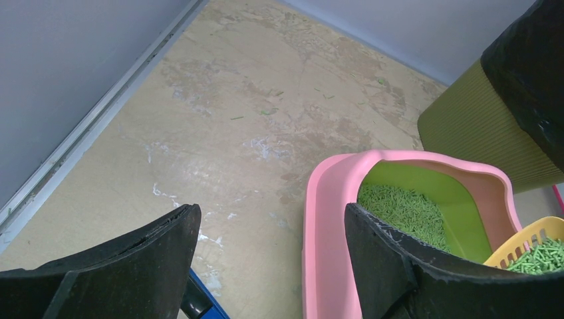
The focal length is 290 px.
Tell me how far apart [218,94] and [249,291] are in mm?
306

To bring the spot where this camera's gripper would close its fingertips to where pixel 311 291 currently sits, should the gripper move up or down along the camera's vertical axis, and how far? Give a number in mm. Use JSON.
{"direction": "down", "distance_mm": 113}

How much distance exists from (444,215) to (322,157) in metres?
0.220

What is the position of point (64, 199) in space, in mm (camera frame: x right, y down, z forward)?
(-276, 46, 352)

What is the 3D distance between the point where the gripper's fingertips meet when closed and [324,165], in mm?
231

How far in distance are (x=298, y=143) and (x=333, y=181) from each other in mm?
162

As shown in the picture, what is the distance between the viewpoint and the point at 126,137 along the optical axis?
0.404 metres

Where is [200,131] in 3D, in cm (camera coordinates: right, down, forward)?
(-13.1, -4.7, 43.7)

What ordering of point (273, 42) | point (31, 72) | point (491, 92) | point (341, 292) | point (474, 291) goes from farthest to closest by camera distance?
point (273, 42) > point (491, 92) > point (31, 72) > point (341, 292) > point (474, 291)

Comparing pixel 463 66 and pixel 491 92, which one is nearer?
pixel 491 92

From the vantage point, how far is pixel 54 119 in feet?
1.253

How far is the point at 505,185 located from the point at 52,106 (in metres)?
0.585

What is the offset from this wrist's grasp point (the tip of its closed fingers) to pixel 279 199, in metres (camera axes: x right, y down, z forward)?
(-0.002, 0.030, 0.279)

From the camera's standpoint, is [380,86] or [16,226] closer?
[16,226]

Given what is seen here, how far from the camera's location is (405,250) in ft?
0.275

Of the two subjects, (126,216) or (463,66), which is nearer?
(126,216)

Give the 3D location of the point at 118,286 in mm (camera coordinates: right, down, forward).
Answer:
(-44, 33, 74)

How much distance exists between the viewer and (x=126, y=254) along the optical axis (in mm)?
80

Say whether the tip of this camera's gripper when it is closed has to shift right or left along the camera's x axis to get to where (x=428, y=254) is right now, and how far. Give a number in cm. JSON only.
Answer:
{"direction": "right", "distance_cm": 4.9}

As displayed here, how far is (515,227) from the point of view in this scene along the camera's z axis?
34.2 centimetres

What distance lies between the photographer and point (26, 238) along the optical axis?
32.7 cm

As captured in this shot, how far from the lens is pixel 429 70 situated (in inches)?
25.54

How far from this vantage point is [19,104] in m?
0.327

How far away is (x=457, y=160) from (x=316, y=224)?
197 mm

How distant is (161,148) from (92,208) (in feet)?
0.376

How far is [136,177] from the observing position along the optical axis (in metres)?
0.385

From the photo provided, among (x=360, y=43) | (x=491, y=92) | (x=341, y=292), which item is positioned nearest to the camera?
(x=341, y=292)
